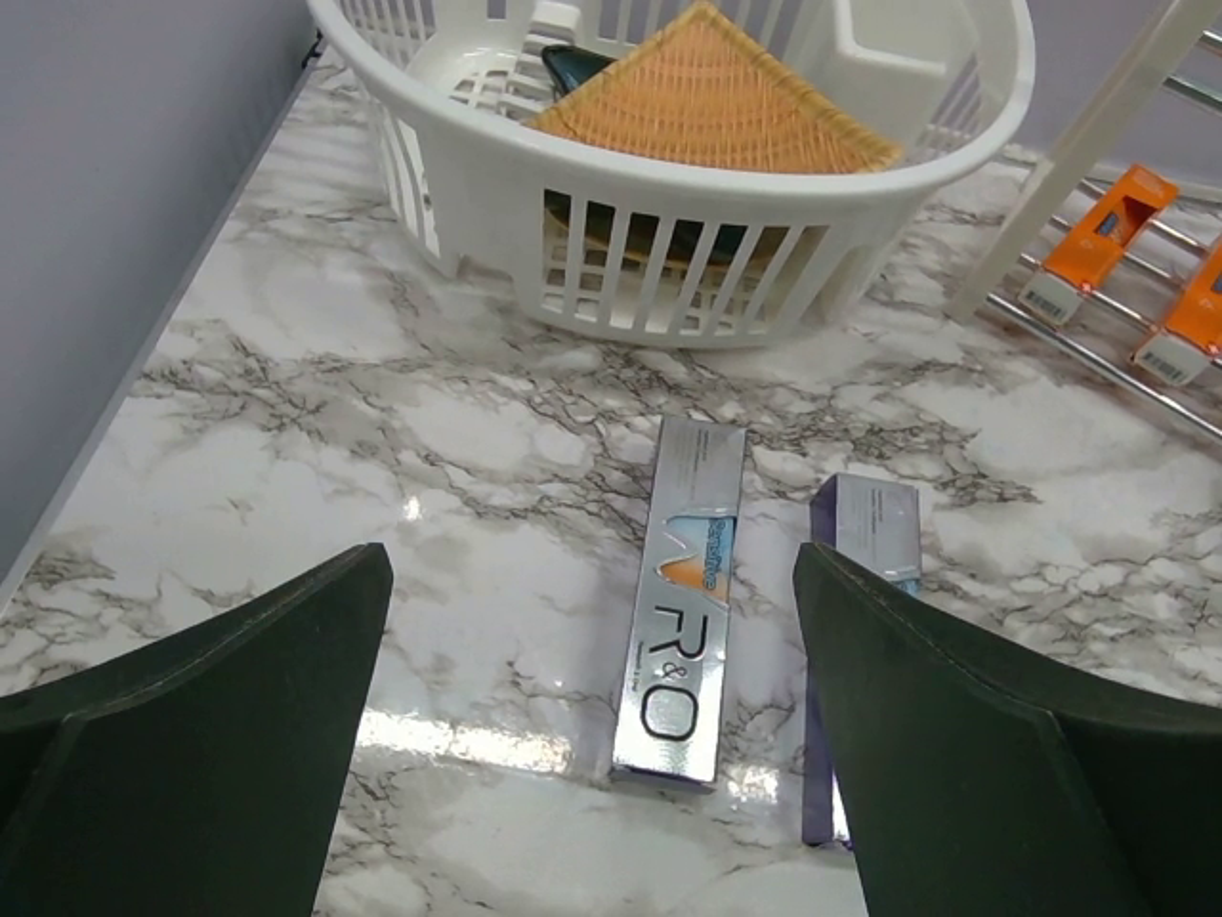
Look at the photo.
Operator: which one closer to camera, the silver toothpaste carton at column 669, row 730 or the orange carton at column 1096, row 243?
Robot: The silver toothpaste carton.
Operator: Edge to edge, how wide is the silver toothpaste carton at column 669, row 730?
Robot: Around 1.8 in.
Operator: What is the longest dimension of the silver toothpaste carton at column 669, row 730?
Robot: Around 7.3 in.
